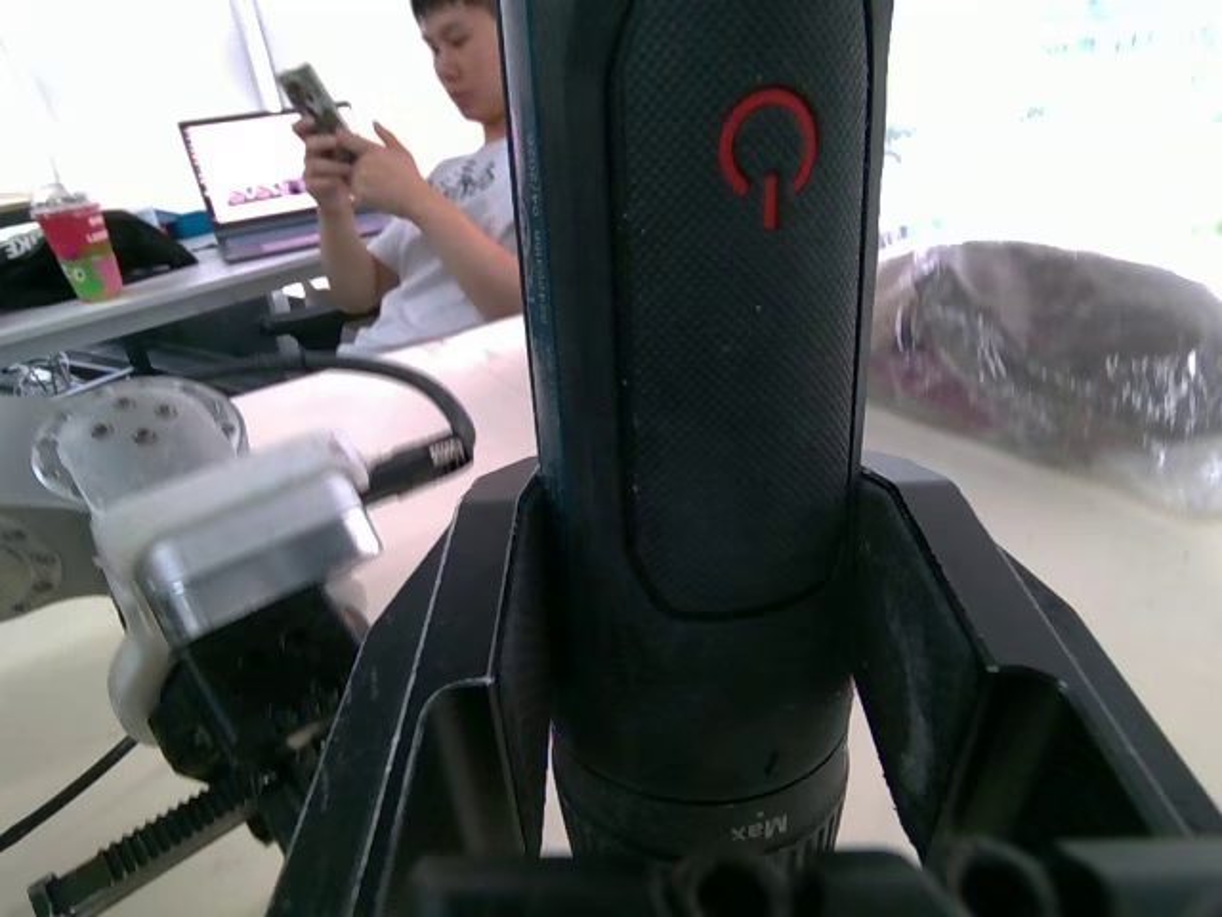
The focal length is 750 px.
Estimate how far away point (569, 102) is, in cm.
6.2
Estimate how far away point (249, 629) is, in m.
0.157
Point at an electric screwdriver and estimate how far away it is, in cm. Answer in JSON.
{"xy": [697, 138], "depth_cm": 6.1}
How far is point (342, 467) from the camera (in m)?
0.169
